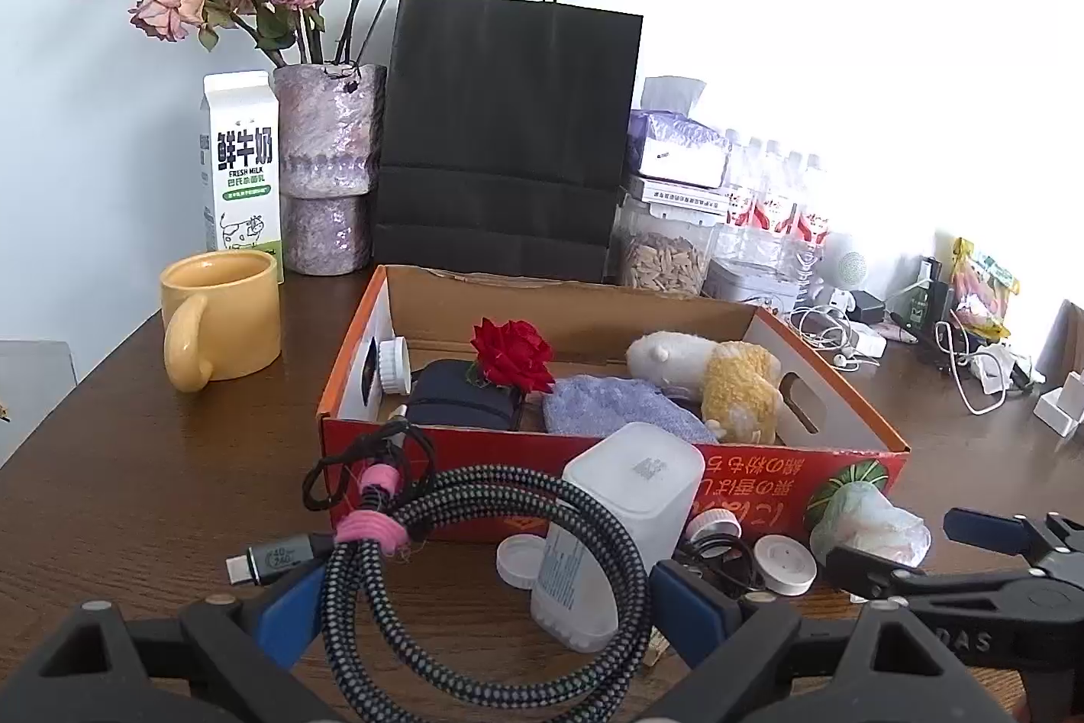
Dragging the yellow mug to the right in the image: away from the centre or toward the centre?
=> toward the centre
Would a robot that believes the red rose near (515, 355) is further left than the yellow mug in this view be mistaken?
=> yes
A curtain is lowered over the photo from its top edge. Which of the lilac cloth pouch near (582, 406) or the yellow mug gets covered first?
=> the yellow mug
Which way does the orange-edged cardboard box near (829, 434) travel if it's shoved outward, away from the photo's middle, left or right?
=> right
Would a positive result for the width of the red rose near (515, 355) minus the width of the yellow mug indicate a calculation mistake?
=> yes
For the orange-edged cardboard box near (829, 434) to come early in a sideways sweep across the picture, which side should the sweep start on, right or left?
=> right
